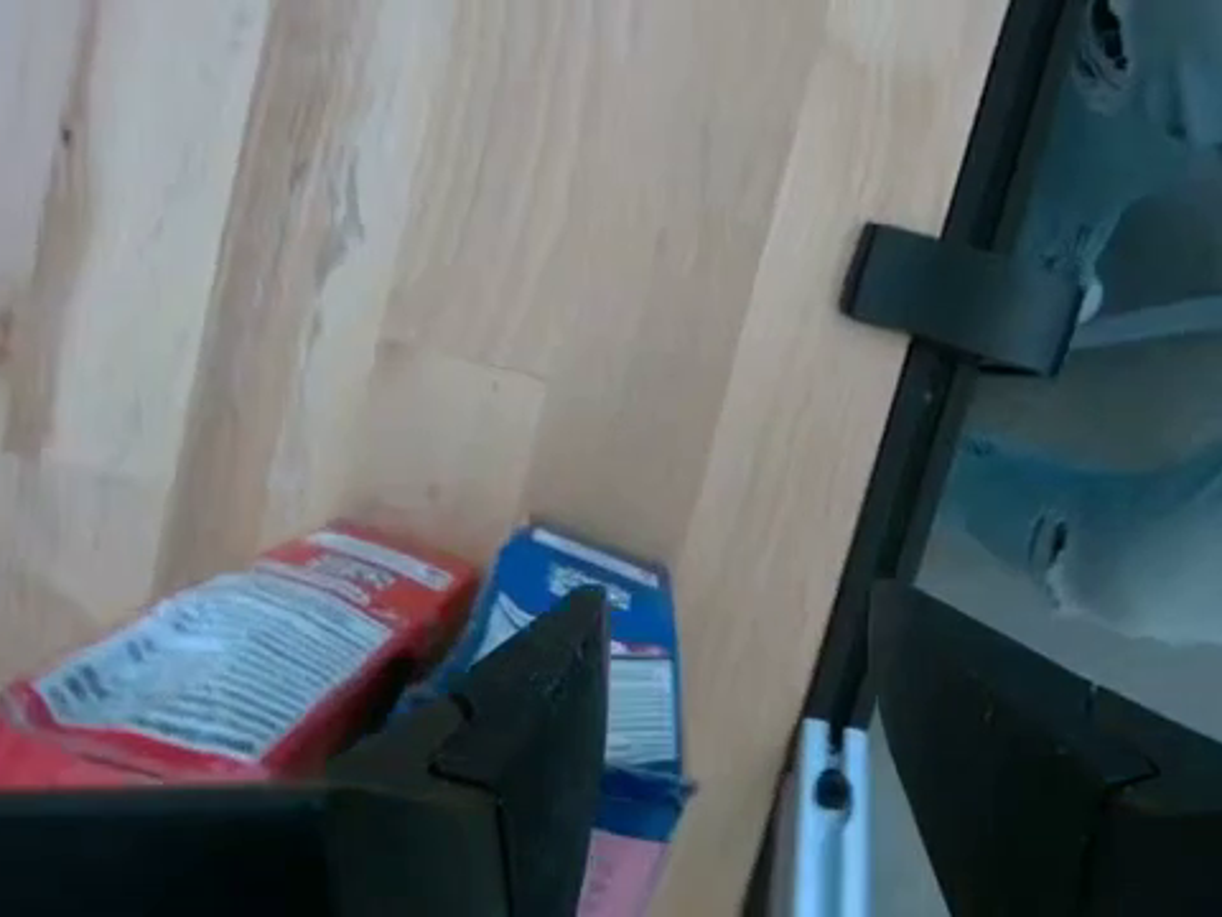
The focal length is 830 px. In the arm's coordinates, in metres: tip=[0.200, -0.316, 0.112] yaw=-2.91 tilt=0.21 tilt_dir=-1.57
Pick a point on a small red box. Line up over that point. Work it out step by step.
Small red box: at (225, 691)
Going straight down, the gripper lands at: (676, 477)
Offset right in the picture ≈ -0.081 m
Offset up in the picture ≈ -0.022 m
Picture right, in the arm's axes = (cos(yaw), sin(yaw)) = (cos(-2.91), sin(-2.91)) = (-0.973, -0.230)
Picture up, in the arm's axes = (-sin(yaw), cos(yaw)) = (0.230, -0.973)
Move = offset right * picture right + offset up * picture up = -0.081 * (-0.973, -0.230) + (-0.022) * (0.230, -0.973) = (0.074, 0.040) m
Target = tip + move = (0.200, -0.316) + (0.074, 0.040) = (0.274, -0.276) m
Length of the move = sqrt(0.074^2 + 0.040^2) = 0.084 m
Lined up to begin with (within 0.02 m)? 0.084 >= 0.02, so no
